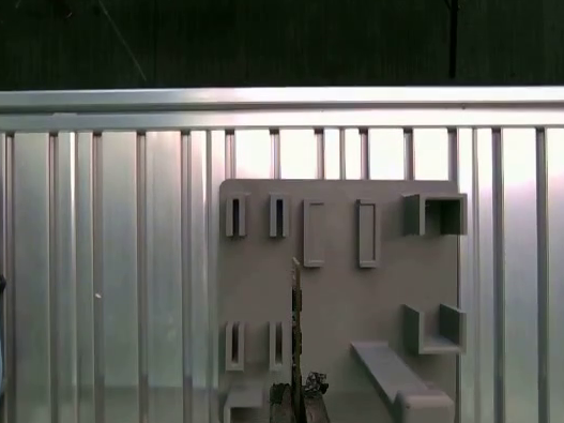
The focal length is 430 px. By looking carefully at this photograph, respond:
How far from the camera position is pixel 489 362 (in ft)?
1.23

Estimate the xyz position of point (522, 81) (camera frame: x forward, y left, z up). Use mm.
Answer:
(1217, -676, 364)

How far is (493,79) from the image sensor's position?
3.979 ft

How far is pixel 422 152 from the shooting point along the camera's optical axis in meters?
0.38

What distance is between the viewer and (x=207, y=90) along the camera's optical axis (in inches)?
14.74

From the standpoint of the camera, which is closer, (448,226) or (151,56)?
(448,226)

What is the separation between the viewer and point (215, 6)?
3.904ft

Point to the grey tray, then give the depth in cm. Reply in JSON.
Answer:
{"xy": [338, 297], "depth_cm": 36.7}

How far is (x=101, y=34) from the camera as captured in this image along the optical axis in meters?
1.18

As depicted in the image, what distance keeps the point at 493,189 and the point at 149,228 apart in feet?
1.01

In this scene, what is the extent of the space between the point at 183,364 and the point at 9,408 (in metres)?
0.16

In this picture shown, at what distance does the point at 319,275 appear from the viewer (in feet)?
1.20

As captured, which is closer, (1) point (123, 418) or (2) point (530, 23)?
(1) point (123, 418)

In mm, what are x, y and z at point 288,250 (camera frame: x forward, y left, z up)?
(366, -5, -33)

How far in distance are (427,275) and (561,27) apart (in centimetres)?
123.3

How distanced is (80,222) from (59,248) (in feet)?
0.10

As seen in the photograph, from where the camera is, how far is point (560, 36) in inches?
48.49
